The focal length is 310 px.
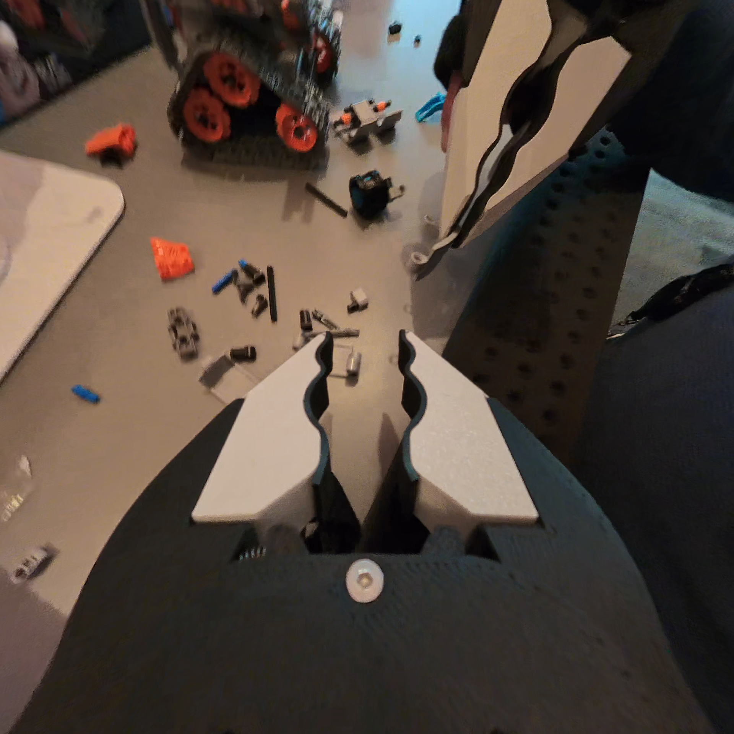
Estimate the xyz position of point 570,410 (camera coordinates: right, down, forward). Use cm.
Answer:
(12.9, 2.7, 19.4)

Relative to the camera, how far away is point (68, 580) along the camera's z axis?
167mm

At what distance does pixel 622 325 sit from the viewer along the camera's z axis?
0.813ft

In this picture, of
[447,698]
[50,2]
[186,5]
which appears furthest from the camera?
[50,2]

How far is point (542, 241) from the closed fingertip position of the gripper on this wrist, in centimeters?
18.1

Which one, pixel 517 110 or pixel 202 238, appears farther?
pixel 202 238

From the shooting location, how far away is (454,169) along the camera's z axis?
155 mm

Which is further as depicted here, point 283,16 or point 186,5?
point 186,5

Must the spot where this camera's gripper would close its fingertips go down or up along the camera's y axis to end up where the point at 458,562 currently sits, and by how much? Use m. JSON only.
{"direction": "down", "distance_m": 0.048}

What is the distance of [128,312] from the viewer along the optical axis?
22.2cm

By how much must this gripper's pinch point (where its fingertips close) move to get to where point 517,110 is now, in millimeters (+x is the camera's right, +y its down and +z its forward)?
(84, -127, 19)

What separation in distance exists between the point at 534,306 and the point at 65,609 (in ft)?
1.085

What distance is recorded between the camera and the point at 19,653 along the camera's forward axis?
0.155 metres

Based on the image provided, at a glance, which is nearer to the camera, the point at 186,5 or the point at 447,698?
the point at 447,698

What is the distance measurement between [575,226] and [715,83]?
0.387ft

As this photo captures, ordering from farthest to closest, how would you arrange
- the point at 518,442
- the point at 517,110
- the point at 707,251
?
the point at 707,251 > the point at 517,110 > the point at 518,442

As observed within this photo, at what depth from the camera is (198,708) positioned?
38mm

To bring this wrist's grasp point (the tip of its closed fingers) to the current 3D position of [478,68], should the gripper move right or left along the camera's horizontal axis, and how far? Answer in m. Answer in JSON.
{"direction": "right", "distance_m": 0.049}

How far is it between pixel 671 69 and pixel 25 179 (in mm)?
499

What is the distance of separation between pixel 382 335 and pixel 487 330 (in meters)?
0.073

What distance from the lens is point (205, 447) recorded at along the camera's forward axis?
3.04 inches

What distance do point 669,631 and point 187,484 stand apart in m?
0.217

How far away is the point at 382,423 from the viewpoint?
20.5 cm

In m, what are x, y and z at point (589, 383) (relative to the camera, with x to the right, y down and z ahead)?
(0.146, 0.011, 0.202)

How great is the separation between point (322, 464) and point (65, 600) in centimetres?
20.2

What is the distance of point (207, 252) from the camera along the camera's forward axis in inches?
9.59

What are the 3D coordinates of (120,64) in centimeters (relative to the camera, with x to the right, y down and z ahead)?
(-25.0, -30.7, 31.3)
